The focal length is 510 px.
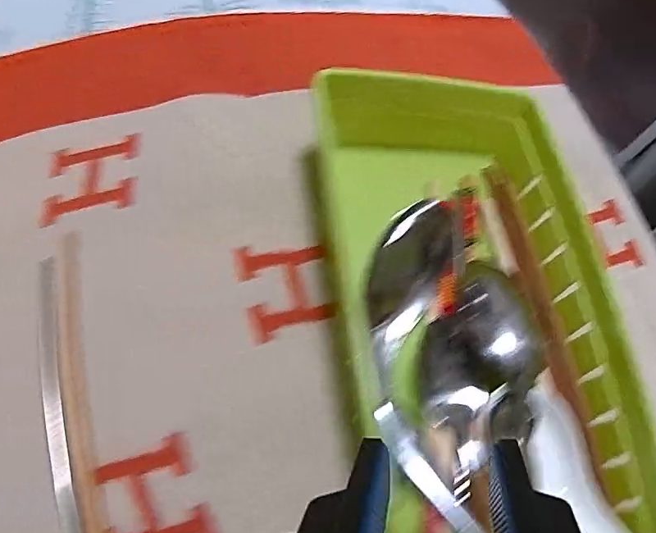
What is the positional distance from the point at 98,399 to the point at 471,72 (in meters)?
0.291

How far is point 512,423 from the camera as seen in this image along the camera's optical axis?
187 mm

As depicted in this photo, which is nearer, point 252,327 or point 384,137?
point 252,327

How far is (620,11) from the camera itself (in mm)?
556

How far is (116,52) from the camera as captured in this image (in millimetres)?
277

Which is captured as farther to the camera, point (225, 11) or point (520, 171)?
point (225, 11)

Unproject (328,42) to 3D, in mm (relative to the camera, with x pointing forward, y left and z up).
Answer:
(307, 5, 146)

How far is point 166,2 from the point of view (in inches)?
12.48

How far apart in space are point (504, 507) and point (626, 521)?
137 mm

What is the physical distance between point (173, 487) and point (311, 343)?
0.083m

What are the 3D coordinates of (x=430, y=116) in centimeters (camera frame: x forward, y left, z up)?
(25.4, -5.1, 7.9)

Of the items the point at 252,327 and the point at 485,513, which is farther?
the point at 252,327

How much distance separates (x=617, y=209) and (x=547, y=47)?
56.2 centimetres

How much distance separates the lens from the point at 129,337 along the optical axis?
0.200m

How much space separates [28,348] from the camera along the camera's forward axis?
190 mm

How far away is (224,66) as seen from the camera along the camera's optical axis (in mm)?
282

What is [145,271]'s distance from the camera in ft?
0.706
